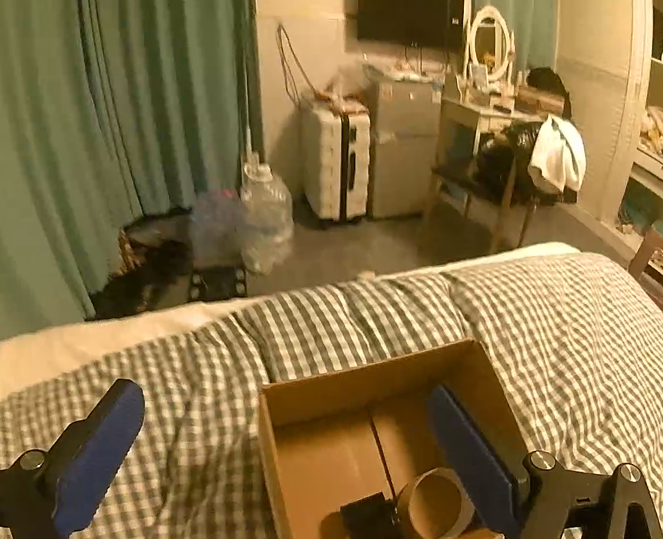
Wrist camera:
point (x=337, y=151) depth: 1.75 m.
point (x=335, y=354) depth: 0.46 m.
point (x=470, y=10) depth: 1.75 m.
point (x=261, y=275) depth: 1.75 m.
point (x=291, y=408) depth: 0.33 m.
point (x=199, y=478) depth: 0.32 m.
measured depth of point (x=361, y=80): 1.92 m.
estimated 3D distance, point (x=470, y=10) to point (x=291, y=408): 2.45 m.
